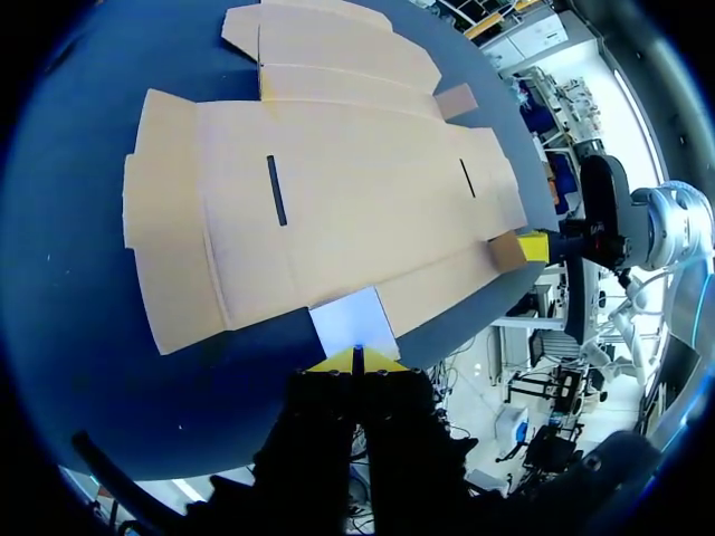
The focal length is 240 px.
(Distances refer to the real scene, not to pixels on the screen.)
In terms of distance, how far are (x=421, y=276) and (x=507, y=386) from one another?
2228 mm

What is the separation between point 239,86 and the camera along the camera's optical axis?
11.4 cm

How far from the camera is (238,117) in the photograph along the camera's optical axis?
0.368 ft

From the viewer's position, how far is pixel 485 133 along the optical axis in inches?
9.17

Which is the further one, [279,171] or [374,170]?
[374,170]

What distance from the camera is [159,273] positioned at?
89mm

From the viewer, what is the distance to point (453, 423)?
1274mm

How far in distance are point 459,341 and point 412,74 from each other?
28.8cm

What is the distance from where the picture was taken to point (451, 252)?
188 millimetres

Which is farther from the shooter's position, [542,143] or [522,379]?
[542,143]

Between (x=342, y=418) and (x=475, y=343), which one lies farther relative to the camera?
(x=475, y=343)

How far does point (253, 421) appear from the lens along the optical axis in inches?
4.04

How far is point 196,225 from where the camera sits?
10.0 cm

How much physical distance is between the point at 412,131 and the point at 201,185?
0.570ft

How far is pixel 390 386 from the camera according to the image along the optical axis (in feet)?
0.245

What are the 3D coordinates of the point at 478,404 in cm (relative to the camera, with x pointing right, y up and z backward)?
(93.5, -112.0, -142.8)

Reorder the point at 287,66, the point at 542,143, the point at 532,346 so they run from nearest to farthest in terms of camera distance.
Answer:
the point at 287,66
the point at 532,346
the point at 542,143

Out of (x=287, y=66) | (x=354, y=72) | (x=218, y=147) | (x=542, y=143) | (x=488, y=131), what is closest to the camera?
(x=218, y=147)

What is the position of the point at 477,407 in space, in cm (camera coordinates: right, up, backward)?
(92.4, -113.6, -142.0)

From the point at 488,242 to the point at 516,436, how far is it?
2504 millimetres

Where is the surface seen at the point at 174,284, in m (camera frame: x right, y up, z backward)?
(-0.095, -0.011, -0.094)

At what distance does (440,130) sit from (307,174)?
0.160m

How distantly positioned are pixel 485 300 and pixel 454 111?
0.675 feet
